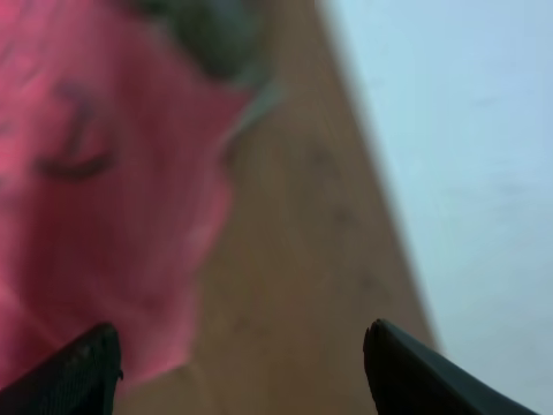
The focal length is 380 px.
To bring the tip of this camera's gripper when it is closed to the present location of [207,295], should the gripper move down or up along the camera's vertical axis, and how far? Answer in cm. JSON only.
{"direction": "down", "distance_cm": 5.1}

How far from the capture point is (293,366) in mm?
448

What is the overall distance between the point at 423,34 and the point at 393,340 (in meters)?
0.36

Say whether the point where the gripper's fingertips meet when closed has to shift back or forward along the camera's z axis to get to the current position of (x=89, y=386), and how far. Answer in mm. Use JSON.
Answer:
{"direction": "back", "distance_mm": 18}

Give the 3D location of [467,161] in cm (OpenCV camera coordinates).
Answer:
(20.4, -4.9, 42.1)

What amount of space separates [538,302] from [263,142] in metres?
0.38

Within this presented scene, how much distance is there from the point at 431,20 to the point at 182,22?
227 mm

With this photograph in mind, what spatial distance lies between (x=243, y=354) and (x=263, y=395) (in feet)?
0.21

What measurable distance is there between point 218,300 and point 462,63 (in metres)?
0.32

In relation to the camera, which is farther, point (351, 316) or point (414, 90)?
point (351, 316)

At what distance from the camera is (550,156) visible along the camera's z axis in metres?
0.36

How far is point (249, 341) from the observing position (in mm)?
397

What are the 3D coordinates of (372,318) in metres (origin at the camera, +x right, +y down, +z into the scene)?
(0.137, 0.160, 0.550)

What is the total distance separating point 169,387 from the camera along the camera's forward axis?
337 mm

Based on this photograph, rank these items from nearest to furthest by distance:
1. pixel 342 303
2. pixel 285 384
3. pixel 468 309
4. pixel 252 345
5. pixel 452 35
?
pixel 452 35 < pixel 252 345 < pixel 285 384 < pixel 342 303 < pixel 468 309

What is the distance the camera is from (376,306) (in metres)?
0.55

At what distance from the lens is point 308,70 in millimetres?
413

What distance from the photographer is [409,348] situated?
8.2 cm

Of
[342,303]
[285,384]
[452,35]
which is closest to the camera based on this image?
[452,35]

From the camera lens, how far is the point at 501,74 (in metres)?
0.35

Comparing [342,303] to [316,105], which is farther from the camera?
[342,303]

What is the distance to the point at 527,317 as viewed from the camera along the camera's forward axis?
0.50 metres

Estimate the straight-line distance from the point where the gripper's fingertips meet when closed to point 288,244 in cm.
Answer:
32.7

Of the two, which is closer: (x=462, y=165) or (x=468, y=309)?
(x=462, y=165)

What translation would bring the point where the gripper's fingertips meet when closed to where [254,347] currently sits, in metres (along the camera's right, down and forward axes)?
(-0.015, 0.117, 0.307)

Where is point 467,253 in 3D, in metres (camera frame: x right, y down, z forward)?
(0.241, 0.058, 0.497)
